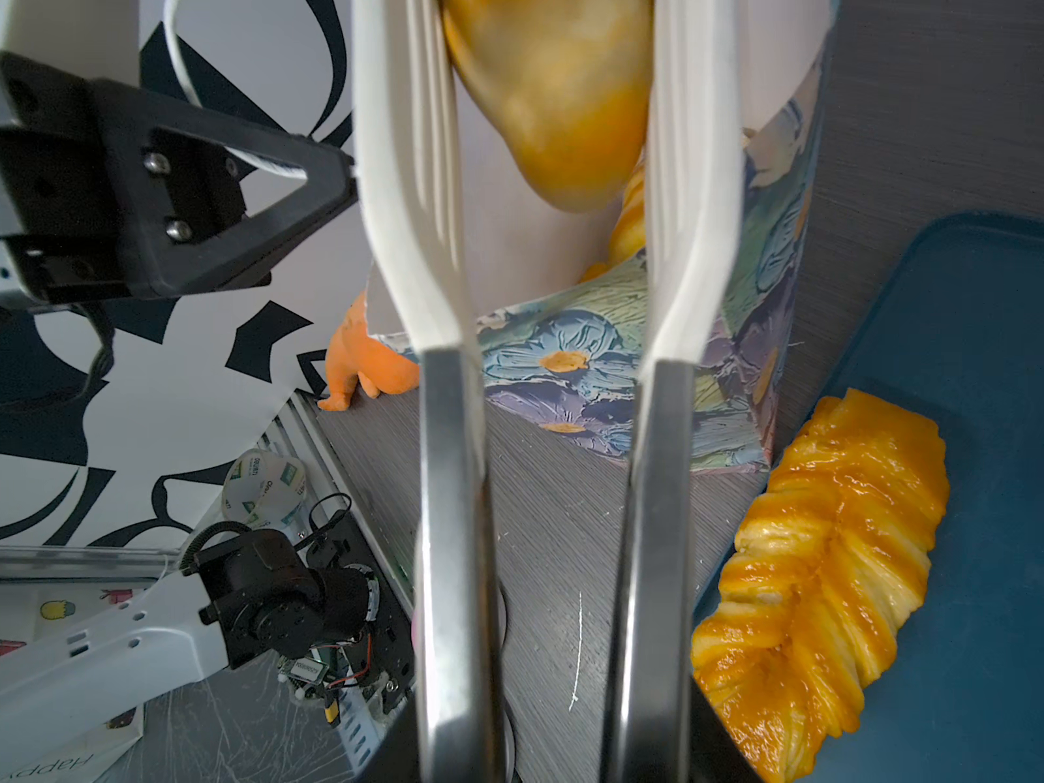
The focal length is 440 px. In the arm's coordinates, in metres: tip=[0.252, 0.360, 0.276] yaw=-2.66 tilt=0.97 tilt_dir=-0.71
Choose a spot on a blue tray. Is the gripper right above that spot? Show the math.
Blue tray: pixel (1036, 333)
Spot straight below the gripper: (721, 615)
Gap right in the image ≈ 0.200 m
Gap up in the image ≈ 0.146 m
Image right, in the arm's axes = (cos(yaw), sin(yaw)) = (cos(-2.66), sin(-2.66)) = (-0.886, -0.463)
Image up, in the arm's axes = (-sin(yaw), cos(yaw)) = (0.463, -0.886)
Move = gap right × image right + gap up × image up = 0.200 × (-0.886, -0.463) + 0.146 × (0.463, -0.886) = (-0.110, -0.222) m
New position = tip + move = (0.252, 0.360) + (-0.110, -0.222) = (0.142, 0.138) m
Distance to move = √((-0.110)² + (-0.222)²) = 0.248 m
Lined up (within 0.02 m)? 0.248 ≥ 0.02, so no
